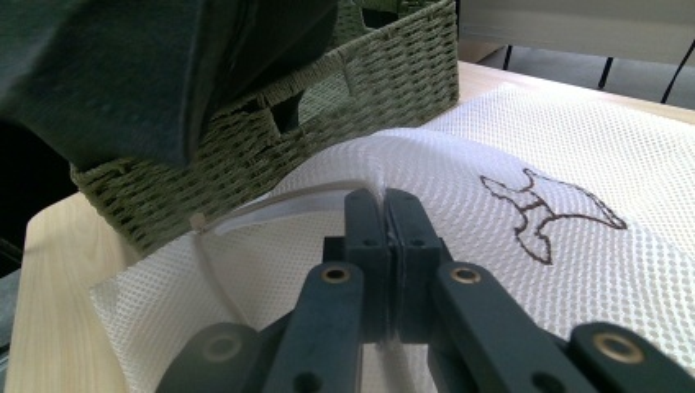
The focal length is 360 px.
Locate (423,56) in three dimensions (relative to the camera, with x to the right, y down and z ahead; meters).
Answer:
(0.079, -0.143, 0.364)

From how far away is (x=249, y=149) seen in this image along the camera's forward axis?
29.9 centimetres

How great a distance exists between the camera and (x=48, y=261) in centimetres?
37.4

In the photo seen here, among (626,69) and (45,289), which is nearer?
(45,289)

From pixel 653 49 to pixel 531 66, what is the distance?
0.475 m

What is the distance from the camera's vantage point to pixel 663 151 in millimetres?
289

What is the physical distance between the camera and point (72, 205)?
17.73 inches

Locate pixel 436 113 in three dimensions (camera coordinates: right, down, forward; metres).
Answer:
(0.103, -0.094, 0.407)

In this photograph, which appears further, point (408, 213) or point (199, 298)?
point (199, 298)

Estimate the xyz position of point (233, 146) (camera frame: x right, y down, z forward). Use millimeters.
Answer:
(-92, -40, 290)

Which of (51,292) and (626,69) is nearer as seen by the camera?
(51,292)

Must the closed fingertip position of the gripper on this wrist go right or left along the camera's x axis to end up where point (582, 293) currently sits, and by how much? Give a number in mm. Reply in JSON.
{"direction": "right", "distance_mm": 102}

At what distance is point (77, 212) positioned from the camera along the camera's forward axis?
1.431 feet

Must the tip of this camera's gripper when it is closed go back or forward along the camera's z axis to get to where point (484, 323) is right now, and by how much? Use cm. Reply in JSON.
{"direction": "back", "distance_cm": 5.6}

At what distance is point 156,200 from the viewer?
0.892 ft

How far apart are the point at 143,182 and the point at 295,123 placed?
0.433 feet

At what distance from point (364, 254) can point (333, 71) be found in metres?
0.268

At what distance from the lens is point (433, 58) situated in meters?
0.373

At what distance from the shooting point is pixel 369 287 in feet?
0.256

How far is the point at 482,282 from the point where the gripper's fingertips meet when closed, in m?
0.049

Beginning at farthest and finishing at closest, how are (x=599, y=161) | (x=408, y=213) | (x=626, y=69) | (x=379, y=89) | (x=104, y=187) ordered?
(x=626, y=69) → (x=379, y=89) → (x=599, y=161) → (x=104, y=187) → (x=408, y=213)

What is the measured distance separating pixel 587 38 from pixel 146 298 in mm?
1538

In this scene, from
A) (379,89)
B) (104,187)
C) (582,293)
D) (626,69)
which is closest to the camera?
(582,293)

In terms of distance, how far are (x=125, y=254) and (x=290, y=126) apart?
211mm

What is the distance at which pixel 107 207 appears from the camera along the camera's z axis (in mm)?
254

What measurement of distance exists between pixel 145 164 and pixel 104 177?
2.7cm

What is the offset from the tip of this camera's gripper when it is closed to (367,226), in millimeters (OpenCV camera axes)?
(-4, 1, -26)
